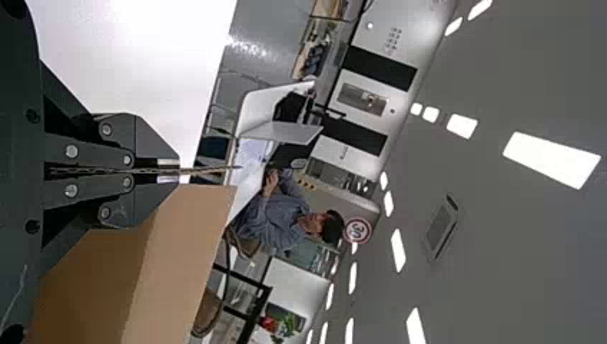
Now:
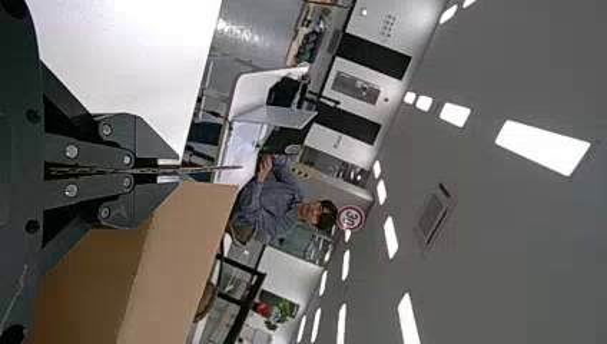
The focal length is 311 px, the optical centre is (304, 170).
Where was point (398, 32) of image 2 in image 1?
[404, 44]
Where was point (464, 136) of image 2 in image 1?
[471, 148]
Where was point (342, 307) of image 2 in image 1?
[350, 321]
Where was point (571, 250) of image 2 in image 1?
[585, 265]
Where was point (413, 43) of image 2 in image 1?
[418, 55]
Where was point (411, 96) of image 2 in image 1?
[418, 108]
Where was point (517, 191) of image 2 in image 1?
[527, 204]
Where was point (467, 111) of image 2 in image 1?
[474, 122]
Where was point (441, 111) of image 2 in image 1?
[448, 122]
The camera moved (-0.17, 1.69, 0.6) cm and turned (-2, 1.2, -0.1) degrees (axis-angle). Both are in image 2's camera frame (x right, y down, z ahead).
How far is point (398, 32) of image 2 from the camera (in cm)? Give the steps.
Same point in image 1: (404, 44)
Lens distortion: small
Without the rotation = (404, 44) rotated by (2, -1.2, 0.1) degrees = (399, 32)
Parallax in x = 399 − 398 = 1 px, too small to triangulate
Depth ≈ 860.1 cm
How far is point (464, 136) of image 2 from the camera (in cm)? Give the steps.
Same point in image 1: (471, 148)
Lens distortion: small
Without the rotation = (471, 148) rotated by (2, -1.2, 0.1) degrees = (463, 138)
Parallax in y = 138 − 136 = 2 px, too small to triangulate
Depth ≈ 418.6 cm
